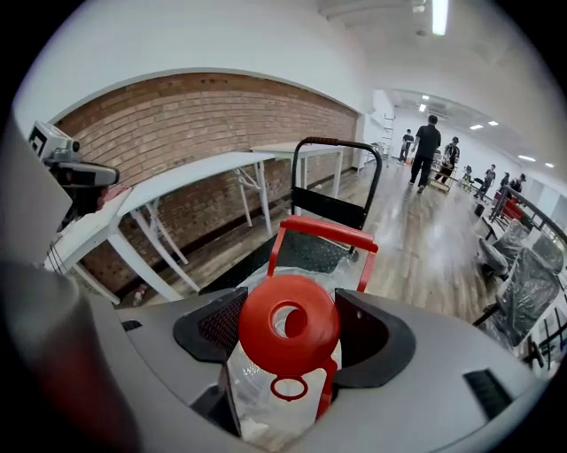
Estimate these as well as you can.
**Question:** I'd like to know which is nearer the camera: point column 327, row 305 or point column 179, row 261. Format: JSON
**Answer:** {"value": "point column 327, row 305"}

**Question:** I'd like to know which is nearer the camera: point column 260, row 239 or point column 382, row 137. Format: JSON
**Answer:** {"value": "point column 260, row 239"}

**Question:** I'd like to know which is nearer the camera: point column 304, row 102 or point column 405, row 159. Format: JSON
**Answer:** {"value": "point column 304, row 102"}

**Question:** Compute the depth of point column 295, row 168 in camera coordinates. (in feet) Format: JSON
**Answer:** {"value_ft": 2.6}

